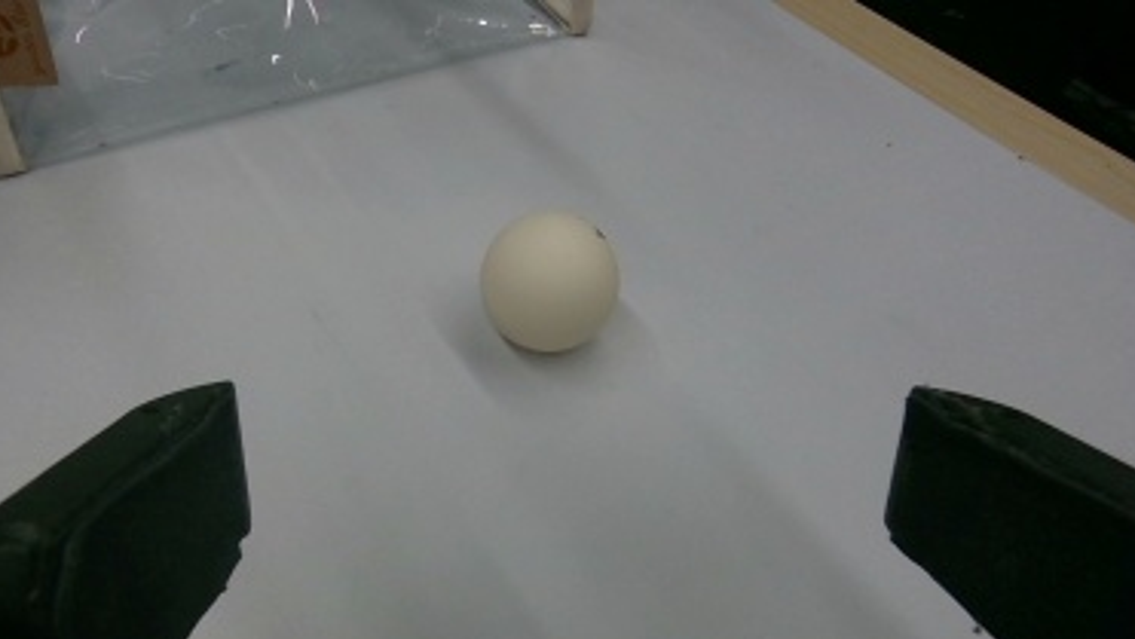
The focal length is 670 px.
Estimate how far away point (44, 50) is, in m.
0.214
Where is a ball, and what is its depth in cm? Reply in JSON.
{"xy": [549, 282], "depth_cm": 17.6}
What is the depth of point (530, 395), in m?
0.191
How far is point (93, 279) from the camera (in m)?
0.201
